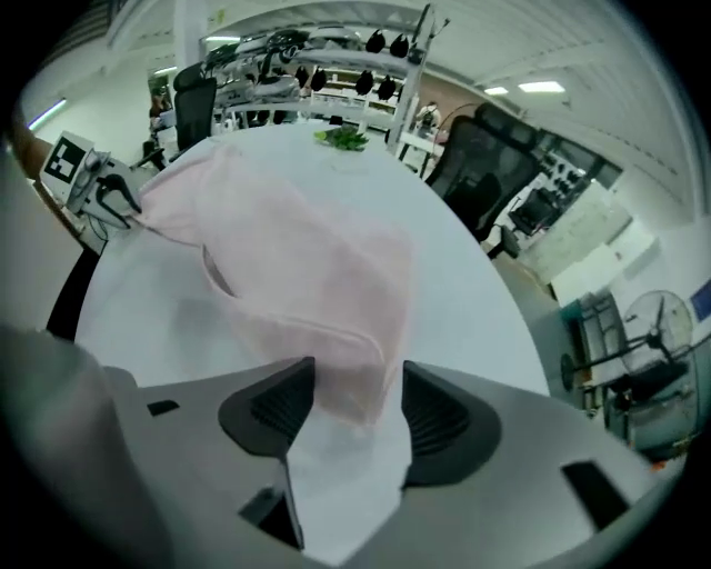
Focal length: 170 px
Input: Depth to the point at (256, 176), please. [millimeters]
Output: About 265 mm.
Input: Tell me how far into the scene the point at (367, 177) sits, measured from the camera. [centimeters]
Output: About 33.0 cm.
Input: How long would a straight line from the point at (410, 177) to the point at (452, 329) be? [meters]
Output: About 0.386 m.
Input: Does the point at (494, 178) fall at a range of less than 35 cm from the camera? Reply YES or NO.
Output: NO.
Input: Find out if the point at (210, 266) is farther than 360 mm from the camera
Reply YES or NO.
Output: NO.
